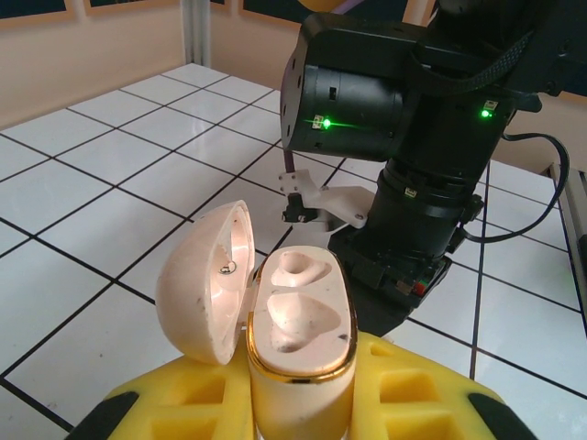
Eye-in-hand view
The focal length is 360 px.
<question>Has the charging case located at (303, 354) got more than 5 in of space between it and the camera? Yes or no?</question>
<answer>No.</answer>
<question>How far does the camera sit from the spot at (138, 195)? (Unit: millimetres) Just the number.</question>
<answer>404</answer>
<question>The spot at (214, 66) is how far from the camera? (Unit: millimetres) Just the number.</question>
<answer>804</answer>
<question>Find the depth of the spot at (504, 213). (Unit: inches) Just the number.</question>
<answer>18.7</answer>
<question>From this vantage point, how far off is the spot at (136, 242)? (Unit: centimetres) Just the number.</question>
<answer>35.0</answer>
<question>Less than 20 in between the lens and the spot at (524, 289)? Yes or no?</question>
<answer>Yes.</answer>
